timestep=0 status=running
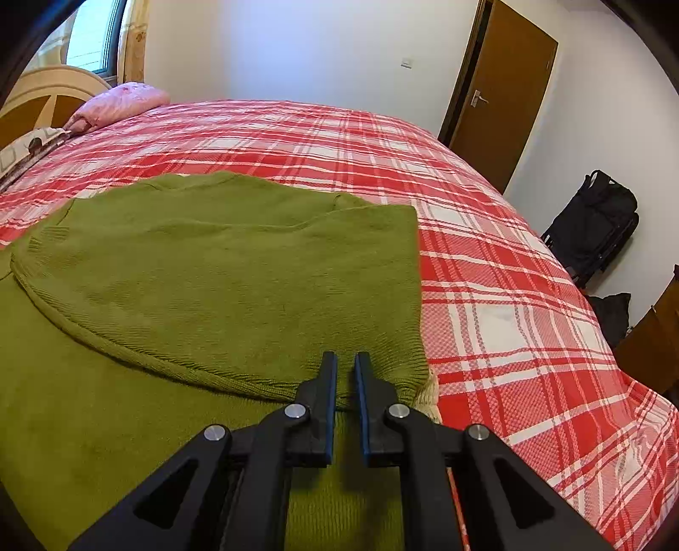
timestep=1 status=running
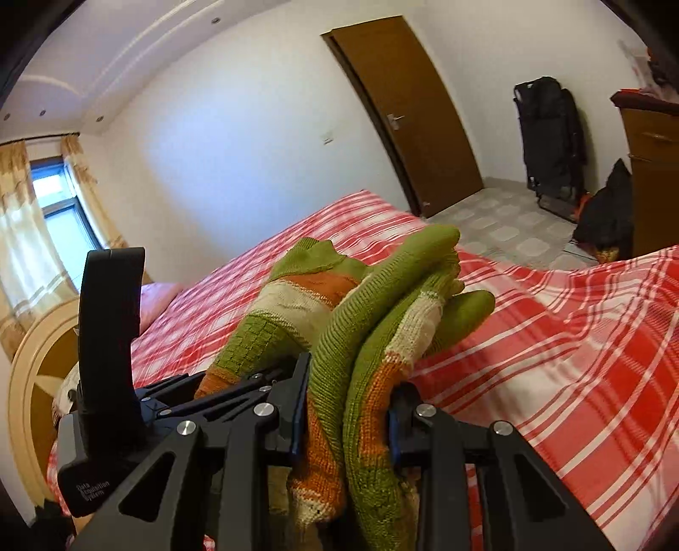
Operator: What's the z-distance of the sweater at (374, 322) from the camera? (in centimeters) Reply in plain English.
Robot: Roughly 10.2 centimetres from the viewpoint.
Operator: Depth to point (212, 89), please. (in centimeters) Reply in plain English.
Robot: Point (212, 89) sits about 162.6 centimetres away.
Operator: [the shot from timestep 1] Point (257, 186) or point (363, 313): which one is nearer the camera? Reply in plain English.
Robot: Point (363, 313) sits closer.
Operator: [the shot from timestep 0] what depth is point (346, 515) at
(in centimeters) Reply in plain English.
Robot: The camera is 7.7 centimetres from point (346, 515).
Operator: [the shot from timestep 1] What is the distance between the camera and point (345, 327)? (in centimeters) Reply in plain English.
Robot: Estimated at 10.0 centimetres.
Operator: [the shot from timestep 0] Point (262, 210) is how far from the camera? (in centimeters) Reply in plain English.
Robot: Estimated at 20.6 centimetres.
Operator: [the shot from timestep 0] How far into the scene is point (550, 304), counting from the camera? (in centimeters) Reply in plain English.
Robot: The depth is 20.5 centimetres.
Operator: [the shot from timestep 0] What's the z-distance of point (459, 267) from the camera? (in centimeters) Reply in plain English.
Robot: I'd estimate 21.3 centimetres.
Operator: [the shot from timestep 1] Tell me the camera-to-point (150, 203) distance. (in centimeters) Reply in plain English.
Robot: Point (150, 203) sits about 196.5 centimetres away.
